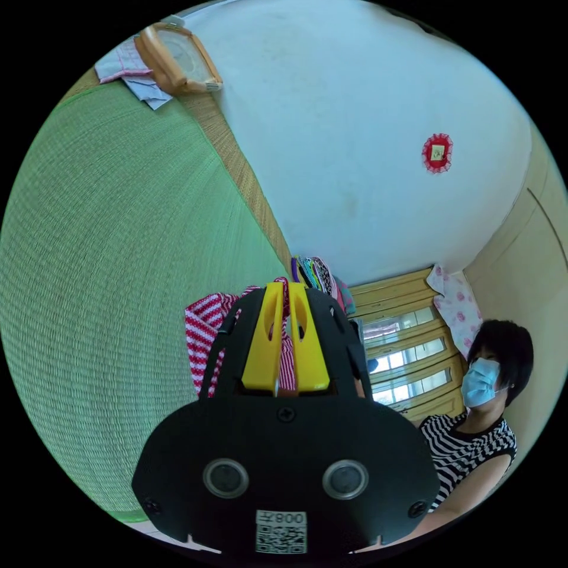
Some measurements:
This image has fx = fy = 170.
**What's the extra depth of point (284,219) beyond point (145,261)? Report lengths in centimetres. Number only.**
91.1

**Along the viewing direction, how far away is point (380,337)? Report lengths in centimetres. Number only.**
179.8

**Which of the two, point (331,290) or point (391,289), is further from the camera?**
point (391,289)

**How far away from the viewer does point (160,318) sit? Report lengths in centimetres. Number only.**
20.7

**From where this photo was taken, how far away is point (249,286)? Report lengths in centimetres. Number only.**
52.2

